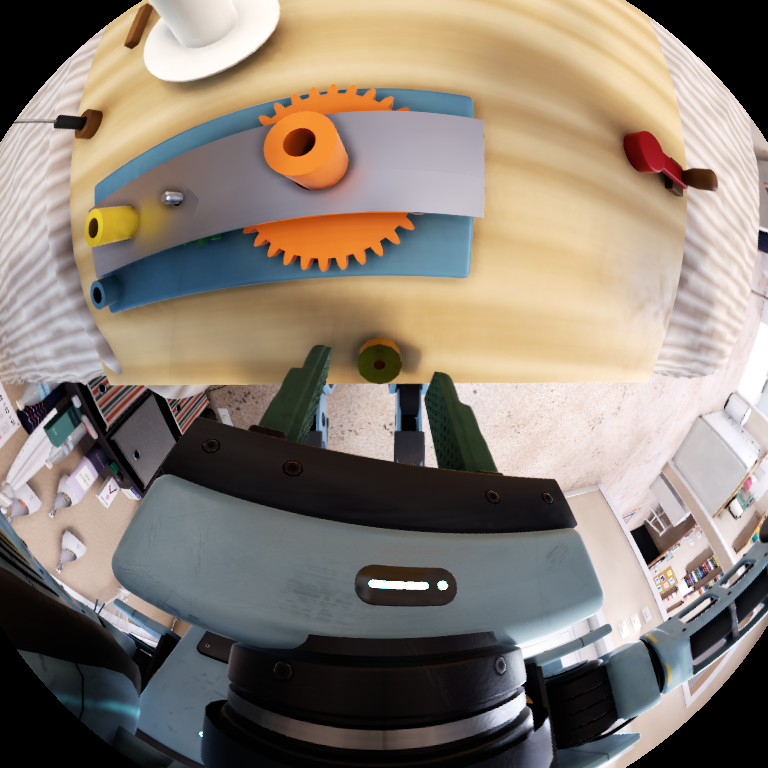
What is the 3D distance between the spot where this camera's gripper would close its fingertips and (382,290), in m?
0.049

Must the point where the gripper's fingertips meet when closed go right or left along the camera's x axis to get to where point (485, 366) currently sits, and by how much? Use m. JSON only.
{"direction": "right", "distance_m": 0.072}

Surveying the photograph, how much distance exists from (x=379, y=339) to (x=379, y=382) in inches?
1.05

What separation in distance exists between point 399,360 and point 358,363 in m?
0.024

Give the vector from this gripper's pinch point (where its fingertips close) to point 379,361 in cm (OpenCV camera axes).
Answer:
(-0.1, -0.9, 2.1)

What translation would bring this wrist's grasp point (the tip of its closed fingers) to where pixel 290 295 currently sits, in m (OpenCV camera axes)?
(-0.054, -0.048, 0.000)

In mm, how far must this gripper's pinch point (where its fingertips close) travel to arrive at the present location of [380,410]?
1098

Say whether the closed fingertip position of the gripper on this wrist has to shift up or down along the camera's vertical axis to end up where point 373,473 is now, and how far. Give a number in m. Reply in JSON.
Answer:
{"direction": "down", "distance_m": 0.027}

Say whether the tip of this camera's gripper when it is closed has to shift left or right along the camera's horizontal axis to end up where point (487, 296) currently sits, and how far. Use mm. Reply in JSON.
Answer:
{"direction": "right", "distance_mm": 66}

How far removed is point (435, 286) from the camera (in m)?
0.151

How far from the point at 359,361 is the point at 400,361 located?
0.080 ft

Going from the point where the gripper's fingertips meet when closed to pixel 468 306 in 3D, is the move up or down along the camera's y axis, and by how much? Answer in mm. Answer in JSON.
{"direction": "up", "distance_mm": 42}

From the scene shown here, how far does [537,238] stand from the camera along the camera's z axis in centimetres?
13.3

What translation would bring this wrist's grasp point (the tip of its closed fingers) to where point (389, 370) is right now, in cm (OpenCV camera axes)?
(0.5, -0.3, 1.2)

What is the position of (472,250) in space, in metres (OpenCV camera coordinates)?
(0.051, -0.077, 0.139)

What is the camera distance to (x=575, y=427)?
134.4 cm

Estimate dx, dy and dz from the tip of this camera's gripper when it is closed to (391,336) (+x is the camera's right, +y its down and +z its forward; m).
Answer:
(0.007, -0.024, 0.015)

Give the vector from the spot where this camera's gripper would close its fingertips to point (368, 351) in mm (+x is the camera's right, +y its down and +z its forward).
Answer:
(-7, -13, 5)

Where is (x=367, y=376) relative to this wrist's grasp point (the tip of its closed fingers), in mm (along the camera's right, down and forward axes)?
(-8, 1, 14)

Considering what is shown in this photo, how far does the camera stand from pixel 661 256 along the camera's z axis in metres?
0.124
